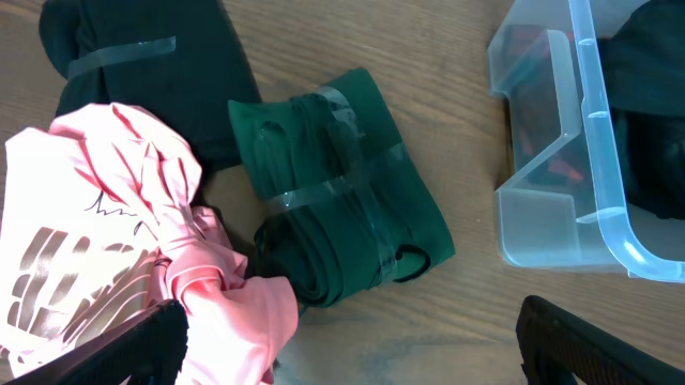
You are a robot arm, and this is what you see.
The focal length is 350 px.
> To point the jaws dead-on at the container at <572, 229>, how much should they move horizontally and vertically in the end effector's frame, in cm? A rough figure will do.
14 cm right / 4 cm down
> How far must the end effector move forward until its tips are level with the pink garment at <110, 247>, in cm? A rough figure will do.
around 11 cm
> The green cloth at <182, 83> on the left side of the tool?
yes
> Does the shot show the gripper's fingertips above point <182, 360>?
yes
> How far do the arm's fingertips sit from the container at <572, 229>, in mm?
around 177 mm
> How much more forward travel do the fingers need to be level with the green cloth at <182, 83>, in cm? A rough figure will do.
around 20 cm
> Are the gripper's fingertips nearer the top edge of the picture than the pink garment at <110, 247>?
no
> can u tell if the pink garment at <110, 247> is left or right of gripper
left
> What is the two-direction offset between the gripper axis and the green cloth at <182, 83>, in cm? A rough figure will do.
12 cm left / 3 cm up
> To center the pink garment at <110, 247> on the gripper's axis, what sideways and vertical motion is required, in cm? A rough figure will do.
15 cm left / 6 cm down
